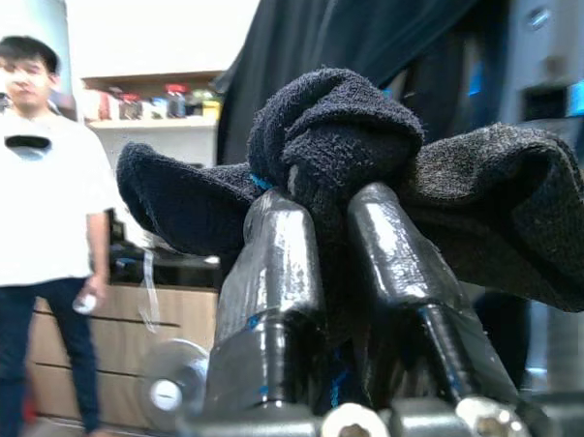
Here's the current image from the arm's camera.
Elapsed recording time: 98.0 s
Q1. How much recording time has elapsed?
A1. 98.0 seconds

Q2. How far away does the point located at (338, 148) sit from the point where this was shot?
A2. about 8.1 cm

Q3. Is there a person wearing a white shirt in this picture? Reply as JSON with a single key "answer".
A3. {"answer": "yes"}

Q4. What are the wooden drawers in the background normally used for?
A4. They are normally used for storing things.

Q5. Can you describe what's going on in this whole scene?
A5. A gripper with two shiny dark fingers is holding a bunched-up piece of dark, fuzzy fabric close to the camera. Behind it, a person in a white shirt and dark trousers stands on the left, near wooden drawers and a shelf of jars. A dark curtain hangs in the background.

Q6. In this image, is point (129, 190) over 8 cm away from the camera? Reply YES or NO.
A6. YES

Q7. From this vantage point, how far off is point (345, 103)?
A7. about 8.6 cm

